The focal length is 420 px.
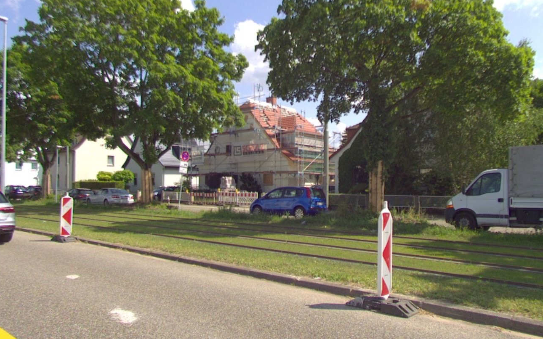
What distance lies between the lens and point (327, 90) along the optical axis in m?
19.5

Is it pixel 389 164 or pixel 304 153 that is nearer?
pixel 389 164

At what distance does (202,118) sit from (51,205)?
44.7 feet

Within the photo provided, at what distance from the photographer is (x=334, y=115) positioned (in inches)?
734

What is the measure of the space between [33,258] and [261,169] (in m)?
31.1

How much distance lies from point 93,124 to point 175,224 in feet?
43.5

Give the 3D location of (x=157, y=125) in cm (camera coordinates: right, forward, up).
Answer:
(-654, 2430, 243)

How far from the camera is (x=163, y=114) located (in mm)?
26893

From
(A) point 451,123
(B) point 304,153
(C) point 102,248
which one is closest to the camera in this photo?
(C) point 102,248

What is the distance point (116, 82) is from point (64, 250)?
20.6 metres

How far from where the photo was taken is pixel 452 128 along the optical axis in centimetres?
2180

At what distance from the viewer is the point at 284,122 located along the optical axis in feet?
137

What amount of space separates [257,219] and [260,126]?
2237cm

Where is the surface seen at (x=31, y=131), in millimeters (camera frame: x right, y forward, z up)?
(-20708, 36578, 3237)

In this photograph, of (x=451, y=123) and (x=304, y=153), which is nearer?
(x=451, y=123)

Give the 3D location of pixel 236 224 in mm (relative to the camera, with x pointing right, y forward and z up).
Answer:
(-1409, 17088, -2190)

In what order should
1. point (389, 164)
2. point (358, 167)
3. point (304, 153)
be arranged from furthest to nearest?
point (304, 153) > point (358, 167) > point (389, 164)

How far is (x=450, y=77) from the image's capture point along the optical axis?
56.6 feet

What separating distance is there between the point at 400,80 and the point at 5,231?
1257 centimetres

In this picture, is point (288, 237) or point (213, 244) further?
point (288, 237)

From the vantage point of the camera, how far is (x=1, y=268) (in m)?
7.48

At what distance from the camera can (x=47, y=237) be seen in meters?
12.4

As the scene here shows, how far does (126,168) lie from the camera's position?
183 ft
